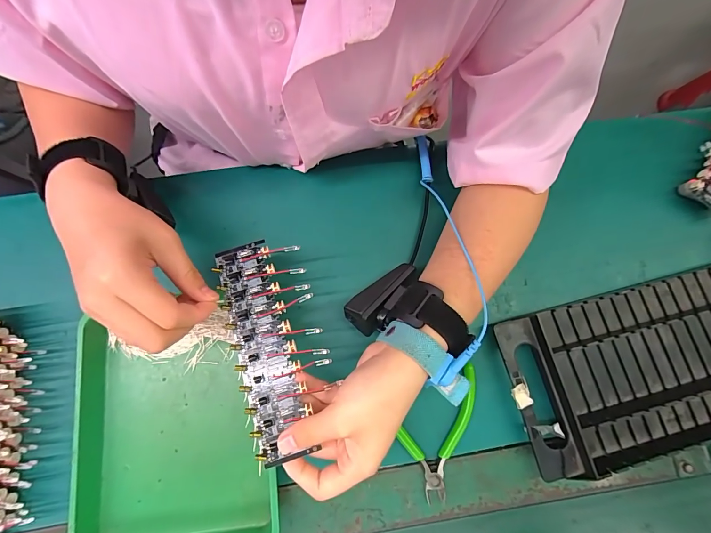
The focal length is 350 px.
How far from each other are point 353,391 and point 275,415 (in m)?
0.07

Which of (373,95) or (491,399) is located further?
(491,399)

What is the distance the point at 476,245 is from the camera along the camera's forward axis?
27.0cm

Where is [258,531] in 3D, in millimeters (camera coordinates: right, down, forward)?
(-81, 221, 290)

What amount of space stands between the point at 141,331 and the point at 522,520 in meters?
0.63

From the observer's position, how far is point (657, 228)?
1.208 ft

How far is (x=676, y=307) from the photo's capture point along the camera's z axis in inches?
13.45

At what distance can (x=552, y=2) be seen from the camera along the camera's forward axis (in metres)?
0.20

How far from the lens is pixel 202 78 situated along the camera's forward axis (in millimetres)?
218

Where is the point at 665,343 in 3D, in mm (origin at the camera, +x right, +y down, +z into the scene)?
(296, 73, 333)

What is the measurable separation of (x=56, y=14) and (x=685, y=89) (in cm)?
173.6

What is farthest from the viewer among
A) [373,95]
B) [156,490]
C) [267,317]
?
[156,490]

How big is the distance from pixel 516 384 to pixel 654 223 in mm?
241

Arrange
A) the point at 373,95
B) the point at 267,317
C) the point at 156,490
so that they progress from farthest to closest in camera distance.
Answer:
the point at 156,490 → the point at 267,317 → the point at 373,95

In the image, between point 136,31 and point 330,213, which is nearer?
point 136,31

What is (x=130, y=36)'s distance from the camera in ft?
0.64

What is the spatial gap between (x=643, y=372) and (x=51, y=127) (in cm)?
56.7

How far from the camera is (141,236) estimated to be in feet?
0.75

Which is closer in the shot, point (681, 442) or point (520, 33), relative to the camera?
point (520, 33)

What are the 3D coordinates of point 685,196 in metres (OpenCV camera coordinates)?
(0.346, -0.073, 0.365)

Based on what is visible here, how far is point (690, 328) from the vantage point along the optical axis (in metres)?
0.34

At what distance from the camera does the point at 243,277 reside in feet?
0.91
